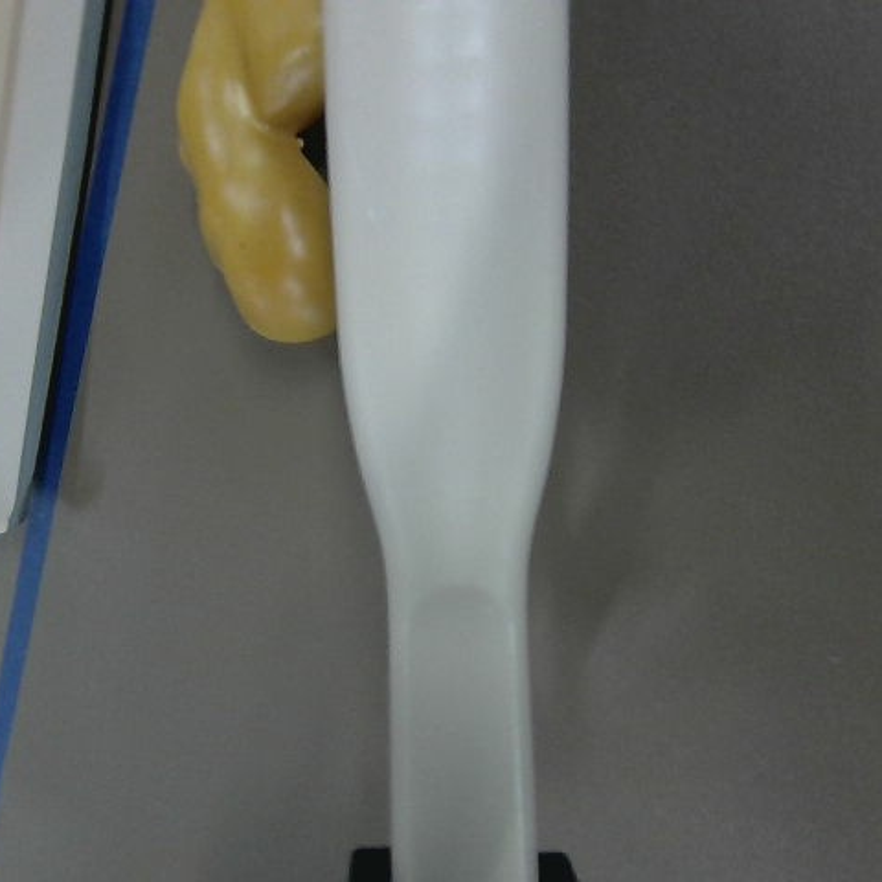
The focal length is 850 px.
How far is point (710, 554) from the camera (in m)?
0.194
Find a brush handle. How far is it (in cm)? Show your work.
Location: (445, 118)
Opposite edges: (355, 441), (550, 441)
Apparent size = 550 − 355 = 195 px
Real size ≈ 2.7 cm
Distance = focal length × real size ÷ apparent size = 850 × 2.7 ÷ 195 = 11.8 cm
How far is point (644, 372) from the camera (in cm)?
19.3
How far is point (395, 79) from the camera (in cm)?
11.2
